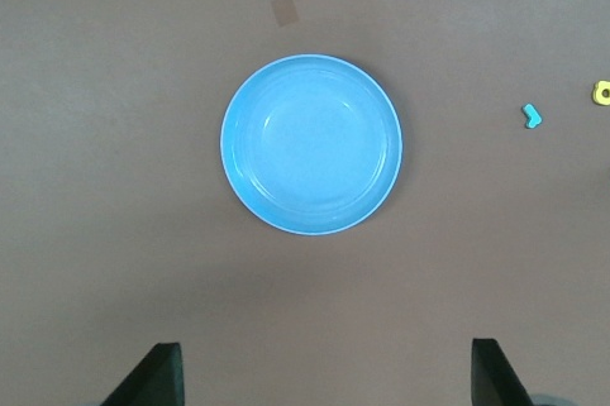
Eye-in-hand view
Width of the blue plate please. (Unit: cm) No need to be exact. 20 centimeters
